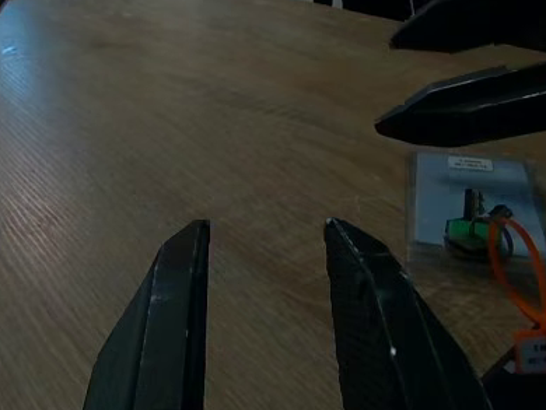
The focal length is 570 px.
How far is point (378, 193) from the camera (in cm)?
29.1
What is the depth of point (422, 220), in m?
0.267
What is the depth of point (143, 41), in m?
0.543
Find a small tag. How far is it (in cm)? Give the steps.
Position in the image: (541, 354)
Opposite edges: (543, 330), (543, 372)
Span in pixels = 372 - 330 = 42 px
Physical span ≈ 1.4 cm
Depth = focal length · physical span / span in pixels = 570 · 1.4 / 42 = 19.0 cm
